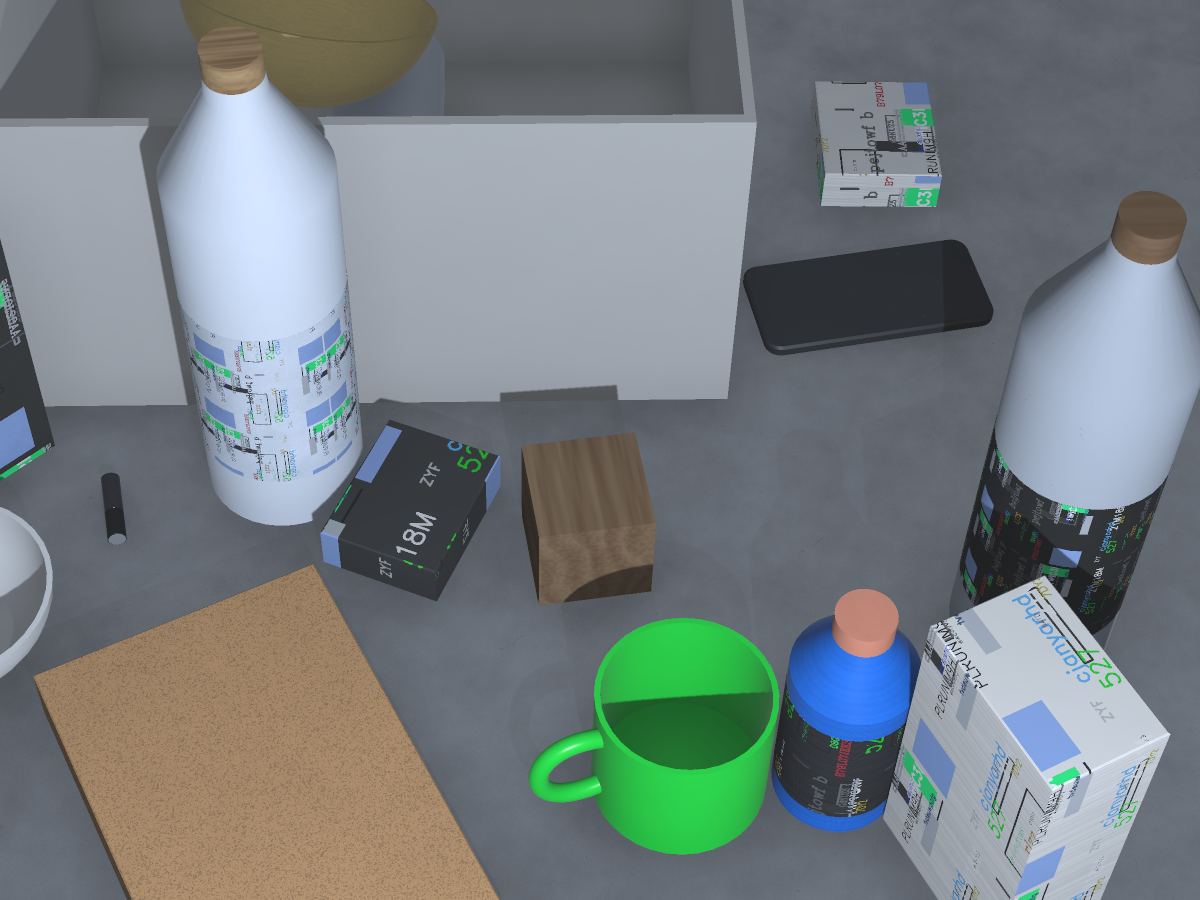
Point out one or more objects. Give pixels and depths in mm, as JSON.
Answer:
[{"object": "mug", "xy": [674, 722], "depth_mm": 1171}]

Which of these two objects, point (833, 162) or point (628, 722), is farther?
point (833, 162)

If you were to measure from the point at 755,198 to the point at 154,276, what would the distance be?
403mm

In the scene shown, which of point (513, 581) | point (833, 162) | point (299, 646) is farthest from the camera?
point (833, 162)

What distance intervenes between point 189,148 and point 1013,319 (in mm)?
542

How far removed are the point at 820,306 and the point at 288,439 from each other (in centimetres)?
35.0

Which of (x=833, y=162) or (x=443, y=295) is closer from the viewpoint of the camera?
(x=443, y=295)

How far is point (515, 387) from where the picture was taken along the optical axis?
4.270 feet

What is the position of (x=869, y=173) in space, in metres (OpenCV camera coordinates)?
(0.169, -0.173, 1.397)

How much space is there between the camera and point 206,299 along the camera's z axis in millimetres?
1113

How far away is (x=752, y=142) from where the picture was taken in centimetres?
115.6

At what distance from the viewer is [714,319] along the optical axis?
1.26 meters

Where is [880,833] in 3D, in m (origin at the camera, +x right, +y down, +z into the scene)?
(0.143, 0.195, 1.137)

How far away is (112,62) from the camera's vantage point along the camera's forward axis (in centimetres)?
148.1

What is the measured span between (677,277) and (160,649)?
344 mm

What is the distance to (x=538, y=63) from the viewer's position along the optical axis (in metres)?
1.49

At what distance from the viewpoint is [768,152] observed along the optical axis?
57.01 inches

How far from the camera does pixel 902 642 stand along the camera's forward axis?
106.7 centimetres
